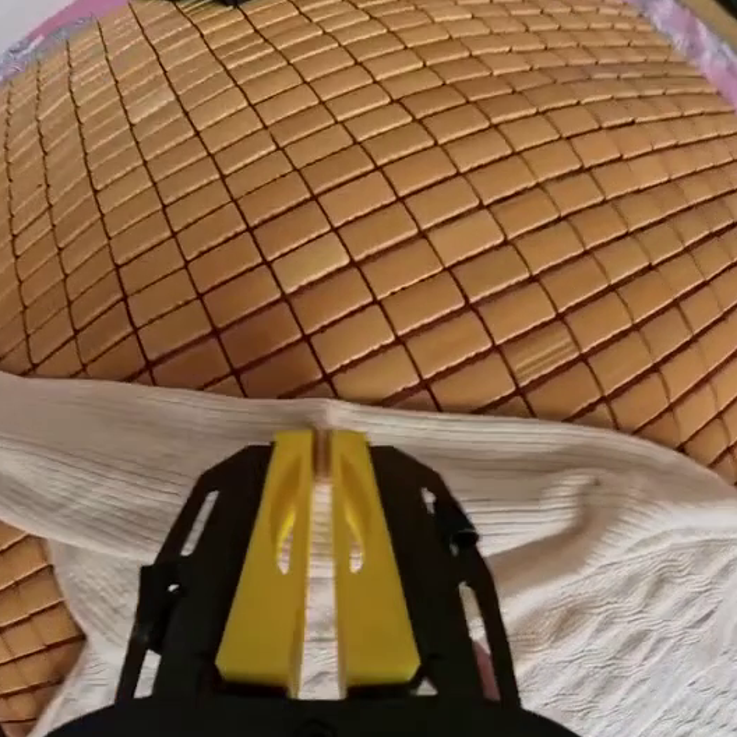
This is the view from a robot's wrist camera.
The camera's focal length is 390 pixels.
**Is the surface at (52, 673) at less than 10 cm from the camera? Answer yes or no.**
No

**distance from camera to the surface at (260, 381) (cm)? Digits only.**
21.1

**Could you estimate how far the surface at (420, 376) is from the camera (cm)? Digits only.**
21.3

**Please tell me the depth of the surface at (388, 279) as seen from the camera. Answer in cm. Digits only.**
22.3

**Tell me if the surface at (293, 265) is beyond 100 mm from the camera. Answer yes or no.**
Yes

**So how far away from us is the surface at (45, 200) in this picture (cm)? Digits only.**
24.0

